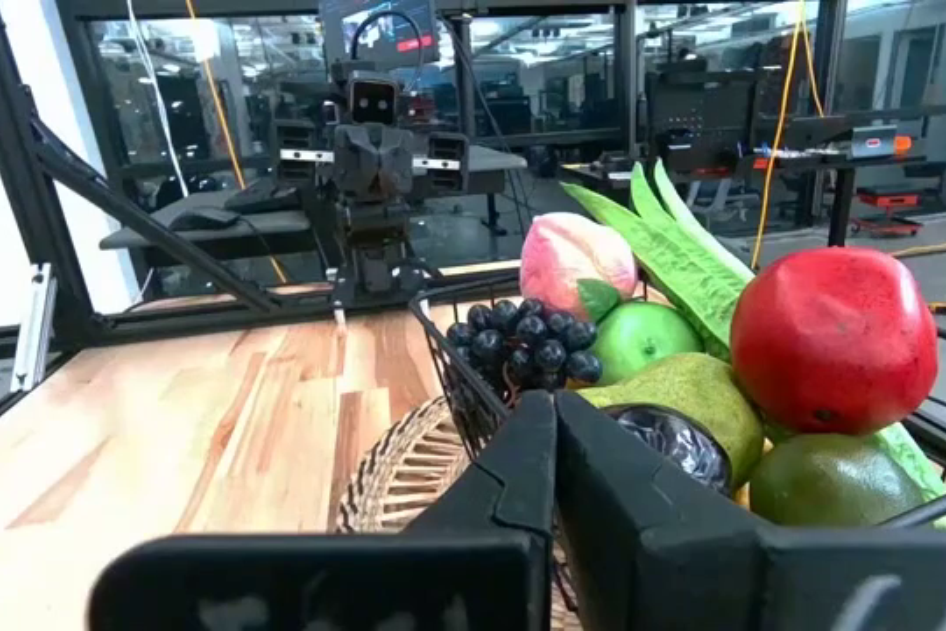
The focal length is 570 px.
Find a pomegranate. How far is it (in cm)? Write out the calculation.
Pixel: (834, 332)
Endpoints: (833, 248), (833, 432)
Size in pixels = 432 − 248 = 184 px
Physical size ≈ 7.4 cm
Distance = focal length × physical size ÷ size in pixels = 570 × 7.4 ÷ 184 = 22.9 cm
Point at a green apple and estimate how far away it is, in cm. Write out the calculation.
Pixel: (647, 333)
Endpoints: (594, 352), (684, 319)
Size in pixels = √((684 − 594)² + (352 − 319)²) = 96 px
Physical size ≈ 5.7 cm
Distance = focal length × physical size ÷ size in pixels = 570 × 5.7 ÷ 96 = 33.8 cm
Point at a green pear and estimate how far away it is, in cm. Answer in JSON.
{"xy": [687, 382], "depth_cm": 24.6}
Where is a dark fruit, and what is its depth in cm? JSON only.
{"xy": [585, 368], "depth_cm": 31.2}
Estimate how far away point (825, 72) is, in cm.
378.0
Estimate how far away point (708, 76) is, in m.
2.225
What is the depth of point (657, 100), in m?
2.206
